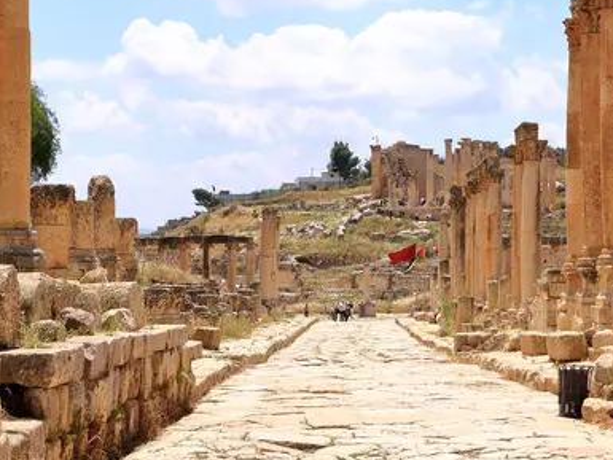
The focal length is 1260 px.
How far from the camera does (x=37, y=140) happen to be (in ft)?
148

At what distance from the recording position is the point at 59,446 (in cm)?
829

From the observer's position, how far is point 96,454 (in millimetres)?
9265

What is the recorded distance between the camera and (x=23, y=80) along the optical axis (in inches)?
559

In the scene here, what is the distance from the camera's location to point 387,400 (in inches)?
583

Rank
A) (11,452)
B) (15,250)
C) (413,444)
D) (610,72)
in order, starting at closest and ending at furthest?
1. (11,452)
2. (413,444)
3. (15,250)
4. (610,72)

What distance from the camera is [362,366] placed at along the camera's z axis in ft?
72.1

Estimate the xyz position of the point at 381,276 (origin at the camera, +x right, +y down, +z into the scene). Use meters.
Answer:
(4.55, 2.81, 76.82)

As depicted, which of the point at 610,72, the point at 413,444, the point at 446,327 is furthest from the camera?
the point at 446,327

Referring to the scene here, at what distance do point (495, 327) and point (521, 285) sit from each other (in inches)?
43.5

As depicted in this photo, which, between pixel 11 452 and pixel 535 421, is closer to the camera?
pixel 11 452

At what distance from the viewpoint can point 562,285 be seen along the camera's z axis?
24.3m

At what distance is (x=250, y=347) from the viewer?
24856 millimetres

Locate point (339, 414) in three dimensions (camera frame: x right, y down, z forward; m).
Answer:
(0.35, 1.91, 13.06)

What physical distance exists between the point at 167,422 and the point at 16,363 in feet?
16.0

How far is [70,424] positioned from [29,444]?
1107 mm

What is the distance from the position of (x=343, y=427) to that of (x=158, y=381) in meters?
1.82

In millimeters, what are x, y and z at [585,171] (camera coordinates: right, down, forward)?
(5206, -1101, 23577)

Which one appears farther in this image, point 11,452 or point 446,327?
point 446,327

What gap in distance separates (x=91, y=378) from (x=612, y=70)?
14874 mm

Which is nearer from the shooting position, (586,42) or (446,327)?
(586,42)

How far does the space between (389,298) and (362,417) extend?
60.8 m

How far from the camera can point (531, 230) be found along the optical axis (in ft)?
93.1
